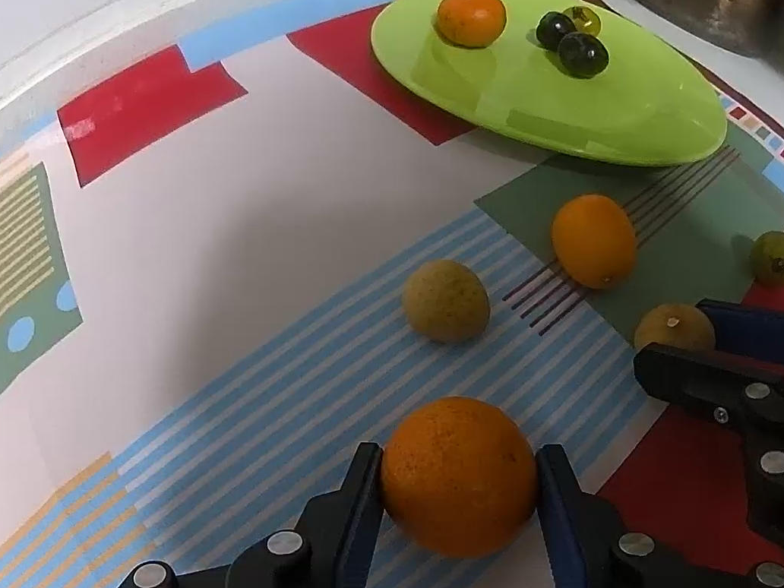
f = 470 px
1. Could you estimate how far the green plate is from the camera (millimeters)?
240
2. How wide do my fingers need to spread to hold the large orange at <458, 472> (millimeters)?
35
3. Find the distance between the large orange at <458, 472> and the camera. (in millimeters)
95
